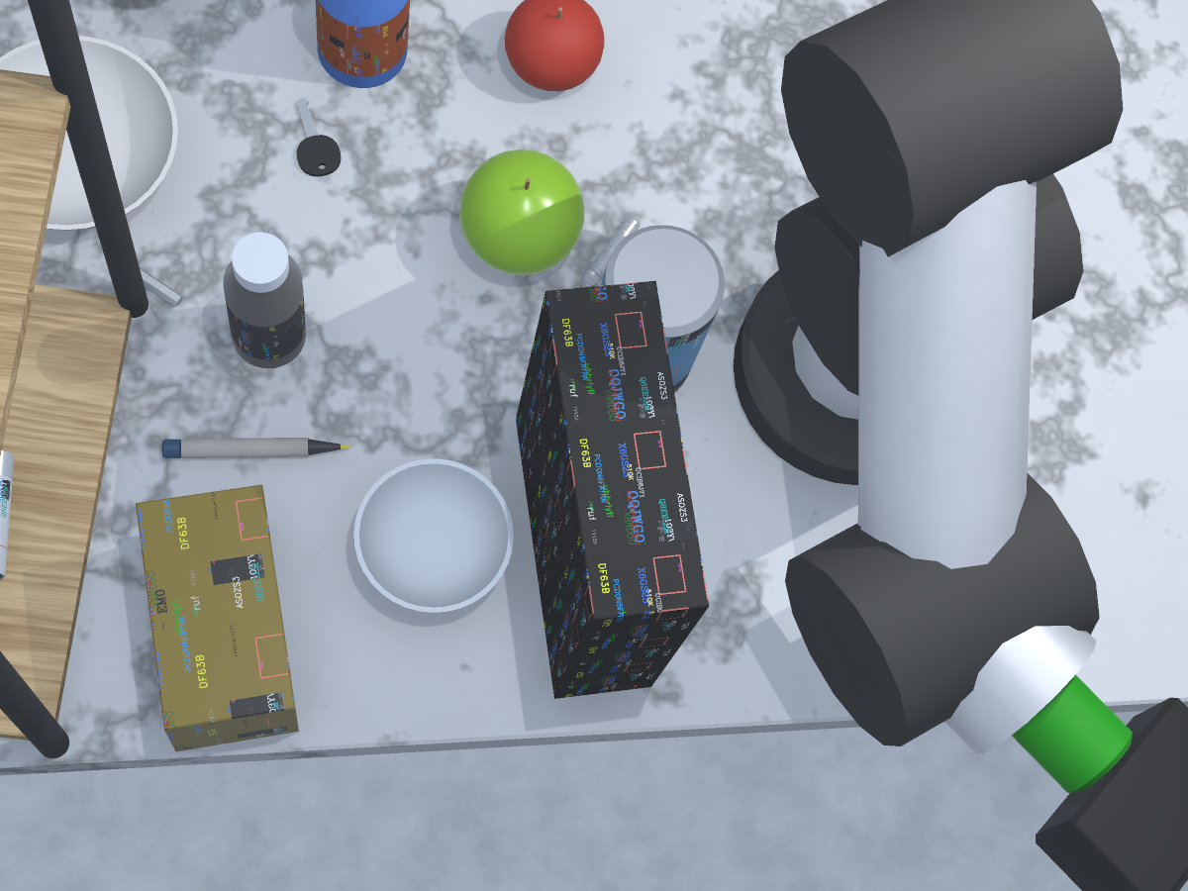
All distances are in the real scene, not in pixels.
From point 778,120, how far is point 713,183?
0.063 meters

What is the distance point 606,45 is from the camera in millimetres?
1278

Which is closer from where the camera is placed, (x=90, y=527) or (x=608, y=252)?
(x=90, y=527)

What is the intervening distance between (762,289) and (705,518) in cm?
14.1

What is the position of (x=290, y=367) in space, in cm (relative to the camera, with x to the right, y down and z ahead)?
(-17.9, -4.6, 118.8)

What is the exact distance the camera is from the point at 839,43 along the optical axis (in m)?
0.912

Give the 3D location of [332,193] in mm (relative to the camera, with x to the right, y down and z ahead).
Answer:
(-159, -153, 1225)

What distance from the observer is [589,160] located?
4.106 feet

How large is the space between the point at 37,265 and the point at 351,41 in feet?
1.136

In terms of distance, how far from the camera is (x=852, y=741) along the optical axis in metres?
2.114

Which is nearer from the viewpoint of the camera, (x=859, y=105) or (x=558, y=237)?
(x=859, y=105)

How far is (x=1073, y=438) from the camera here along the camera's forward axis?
4.037 feet

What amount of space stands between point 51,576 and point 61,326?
5.88 inches

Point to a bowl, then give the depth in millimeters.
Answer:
[434, 536], 1163 millimeters

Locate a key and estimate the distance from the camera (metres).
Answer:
(316, 147), 1.231 metres

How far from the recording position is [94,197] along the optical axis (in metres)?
1.029

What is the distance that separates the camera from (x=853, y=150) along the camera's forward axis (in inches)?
36.87

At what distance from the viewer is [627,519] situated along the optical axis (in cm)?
97.1

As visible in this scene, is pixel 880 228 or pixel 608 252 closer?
pixel 880 228
